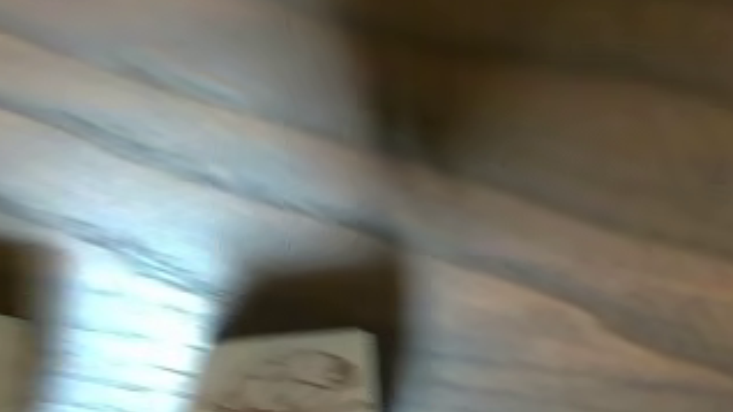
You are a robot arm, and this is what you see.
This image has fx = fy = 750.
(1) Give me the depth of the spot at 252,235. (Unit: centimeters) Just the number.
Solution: 13
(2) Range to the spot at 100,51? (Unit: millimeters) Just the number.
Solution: 116
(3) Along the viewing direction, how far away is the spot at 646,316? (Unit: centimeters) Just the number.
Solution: 14
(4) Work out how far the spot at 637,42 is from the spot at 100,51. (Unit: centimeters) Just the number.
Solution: 8
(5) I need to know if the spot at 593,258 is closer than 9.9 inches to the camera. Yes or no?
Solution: yes
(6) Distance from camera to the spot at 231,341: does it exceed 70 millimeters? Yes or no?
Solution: yes
